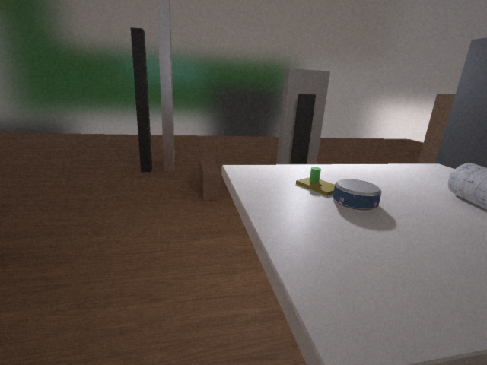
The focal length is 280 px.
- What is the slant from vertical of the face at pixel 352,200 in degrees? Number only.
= 0
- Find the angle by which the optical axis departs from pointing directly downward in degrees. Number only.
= 70
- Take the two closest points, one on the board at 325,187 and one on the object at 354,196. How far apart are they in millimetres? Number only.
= 7
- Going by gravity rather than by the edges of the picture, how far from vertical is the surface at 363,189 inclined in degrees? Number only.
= 88
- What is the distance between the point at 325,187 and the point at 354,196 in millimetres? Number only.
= 96
